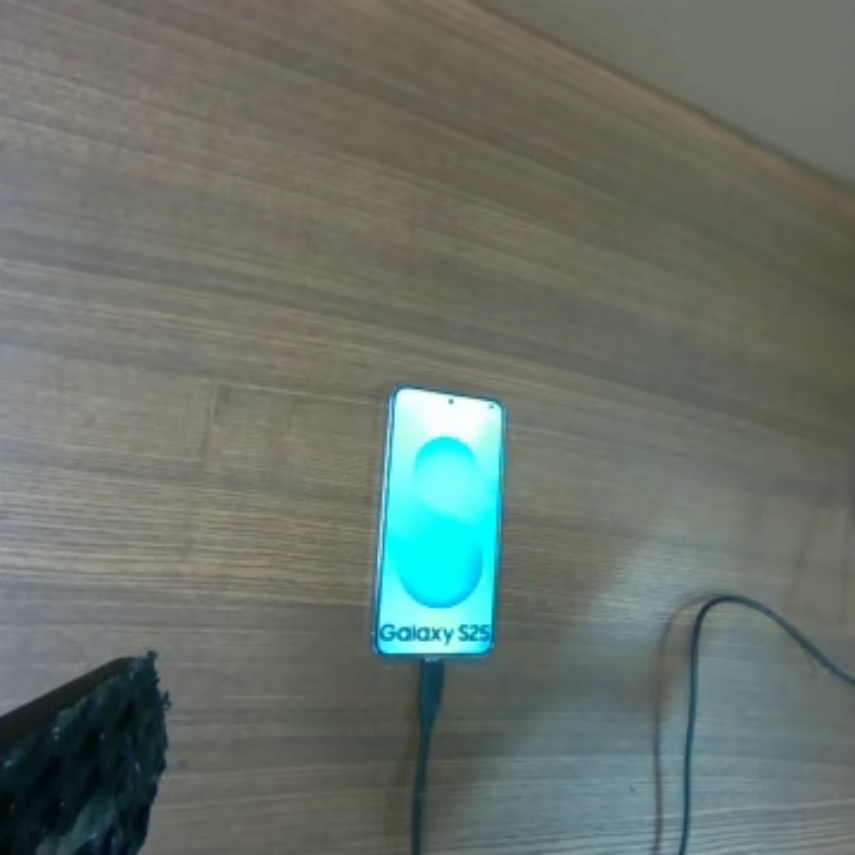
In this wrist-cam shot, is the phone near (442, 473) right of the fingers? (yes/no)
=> no
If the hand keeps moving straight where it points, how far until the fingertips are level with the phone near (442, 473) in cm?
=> 30.8cm
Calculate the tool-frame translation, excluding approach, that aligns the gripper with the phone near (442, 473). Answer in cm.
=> left 5.2cm, then down 14.1cm
